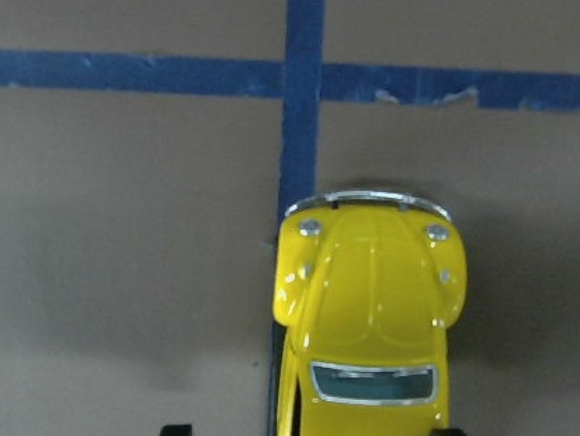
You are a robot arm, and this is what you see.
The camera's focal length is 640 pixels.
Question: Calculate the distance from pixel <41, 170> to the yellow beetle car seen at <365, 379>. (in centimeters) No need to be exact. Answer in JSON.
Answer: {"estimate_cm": 10}

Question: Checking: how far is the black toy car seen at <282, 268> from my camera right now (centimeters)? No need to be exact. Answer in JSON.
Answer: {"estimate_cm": null}

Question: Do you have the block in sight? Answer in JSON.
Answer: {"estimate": false}

